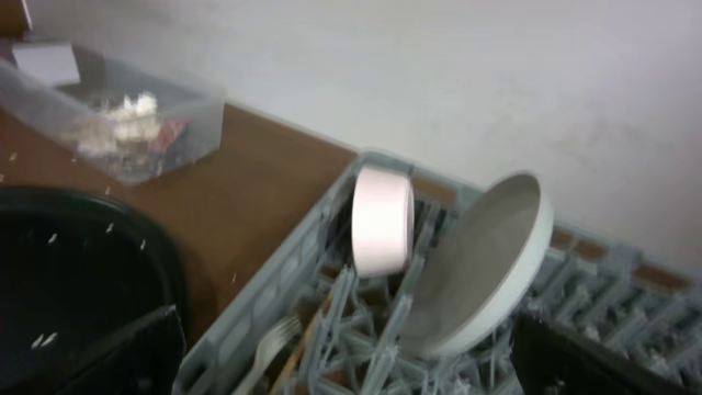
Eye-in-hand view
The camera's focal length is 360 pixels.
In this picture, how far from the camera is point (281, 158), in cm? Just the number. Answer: 60.6
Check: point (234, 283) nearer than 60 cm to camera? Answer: Yes.
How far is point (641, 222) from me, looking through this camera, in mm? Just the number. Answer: 560
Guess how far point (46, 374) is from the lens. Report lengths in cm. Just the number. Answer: 5.9
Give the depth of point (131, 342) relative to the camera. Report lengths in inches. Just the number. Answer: 2.9
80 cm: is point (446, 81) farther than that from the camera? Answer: No.
